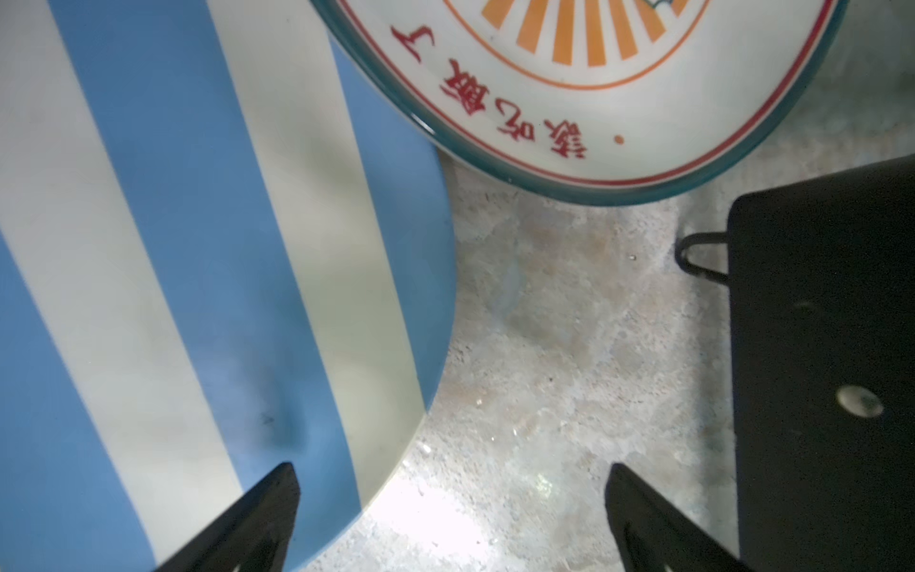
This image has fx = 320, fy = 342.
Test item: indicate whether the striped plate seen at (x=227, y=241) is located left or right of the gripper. Left.
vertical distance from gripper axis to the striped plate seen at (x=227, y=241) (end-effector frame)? Up: 5.8 centimeters.
